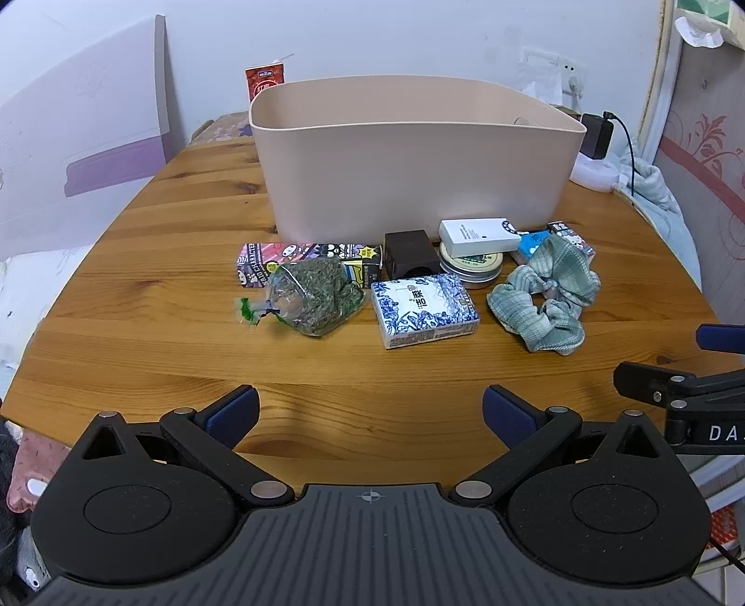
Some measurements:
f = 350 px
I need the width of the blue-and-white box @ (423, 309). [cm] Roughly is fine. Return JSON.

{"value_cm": 7}

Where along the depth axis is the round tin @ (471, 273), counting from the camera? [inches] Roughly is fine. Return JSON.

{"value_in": 10}

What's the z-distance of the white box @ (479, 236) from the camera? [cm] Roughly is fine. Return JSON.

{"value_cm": 26}

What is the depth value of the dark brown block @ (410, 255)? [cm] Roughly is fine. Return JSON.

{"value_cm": 25}

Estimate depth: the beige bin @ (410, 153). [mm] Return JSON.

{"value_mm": 219}

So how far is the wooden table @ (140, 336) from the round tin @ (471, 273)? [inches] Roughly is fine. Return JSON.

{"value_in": 10}

